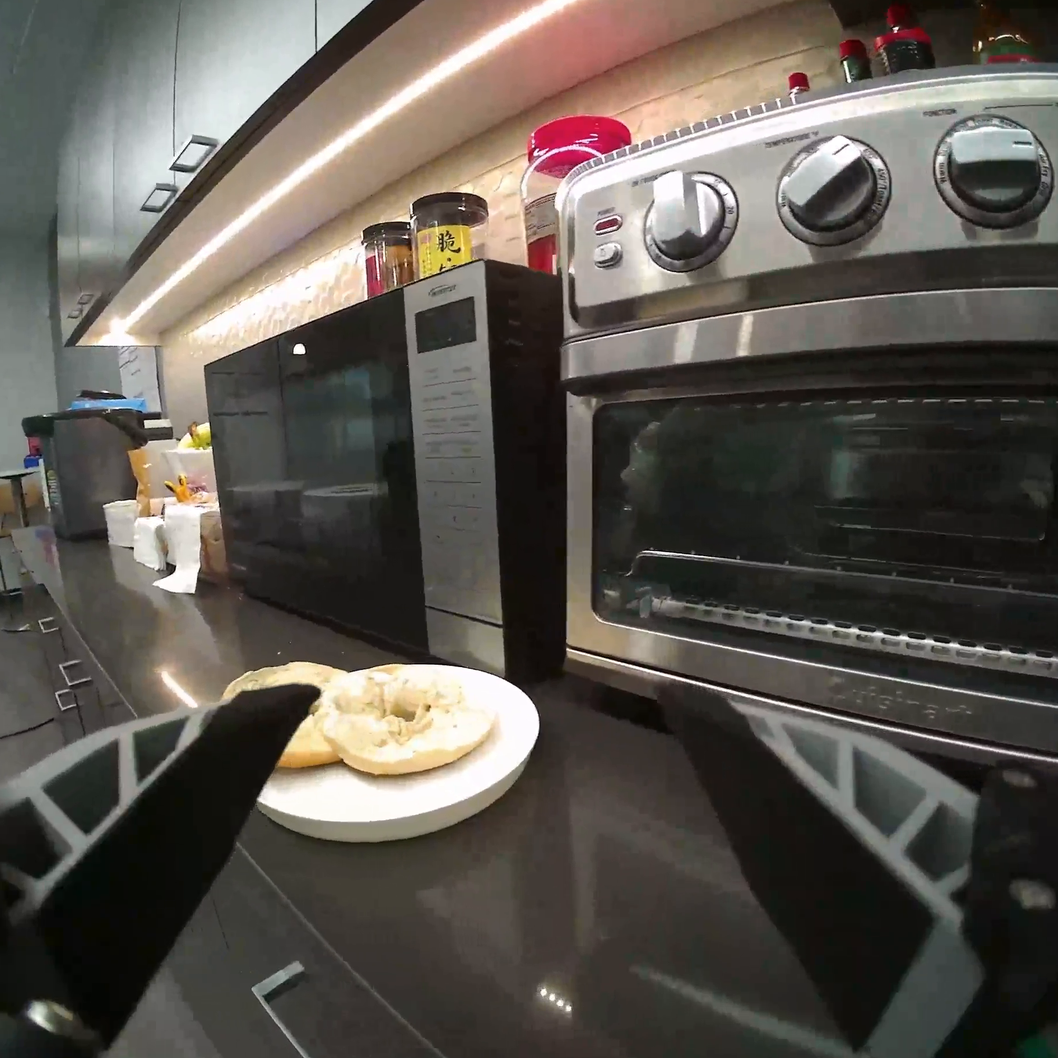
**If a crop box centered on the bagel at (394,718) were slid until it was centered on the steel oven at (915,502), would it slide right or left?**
Right.

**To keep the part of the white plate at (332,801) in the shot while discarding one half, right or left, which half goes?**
Right.

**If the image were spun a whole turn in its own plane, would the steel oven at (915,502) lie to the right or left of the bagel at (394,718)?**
Right.

